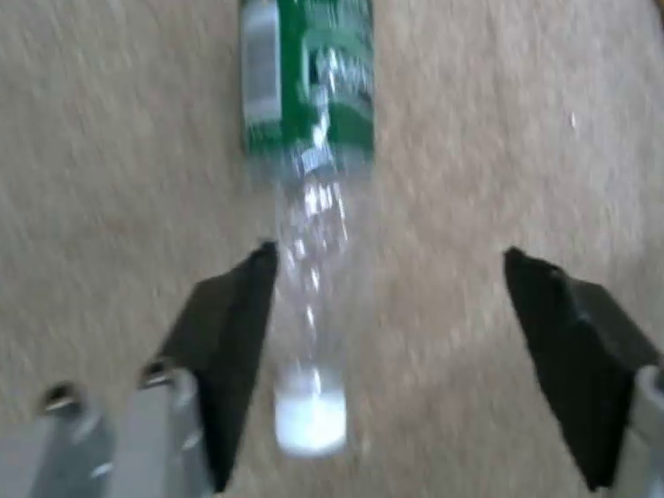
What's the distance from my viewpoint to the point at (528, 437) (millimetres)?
Close to 296 millimetres.

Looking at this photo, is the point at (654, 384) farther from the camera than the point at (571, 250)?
No.

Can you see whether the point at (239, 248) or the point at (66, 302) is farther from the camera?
The point at (239, 248) lies farther out.

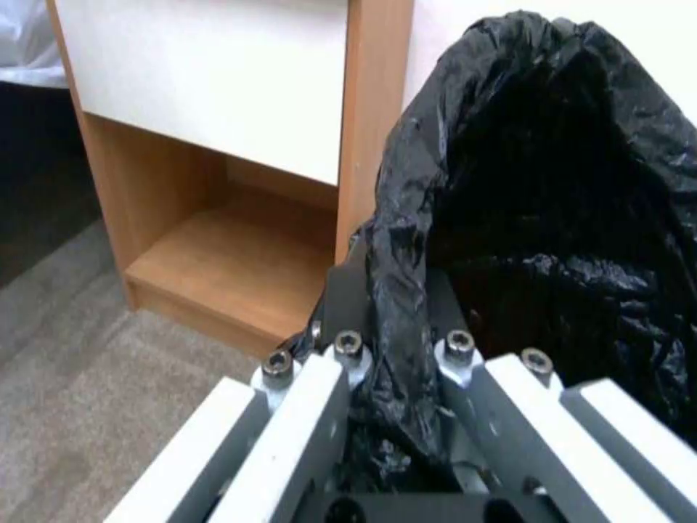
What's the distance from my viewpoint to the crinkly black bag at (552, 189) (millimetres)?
Close to 180 millimetres.

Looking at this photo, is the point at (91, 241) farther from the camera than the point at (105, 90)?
Yes.

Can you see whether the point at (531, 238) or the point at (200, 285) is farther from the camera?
The point at (200, 285) lies farther out.

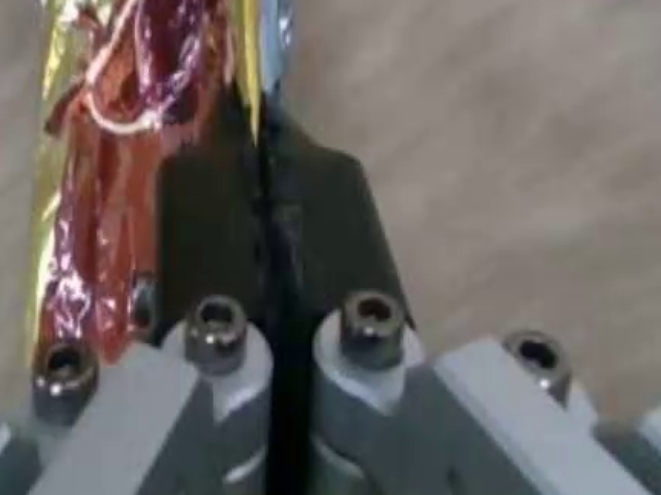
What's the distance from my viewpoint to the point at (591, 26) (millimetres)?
Close to 210 millimetres.

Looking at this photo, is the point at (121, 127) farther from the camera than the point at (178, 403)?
Yes.

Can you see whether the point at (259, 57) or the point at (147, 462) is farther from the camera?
The point at (259, 57) lies farther out.

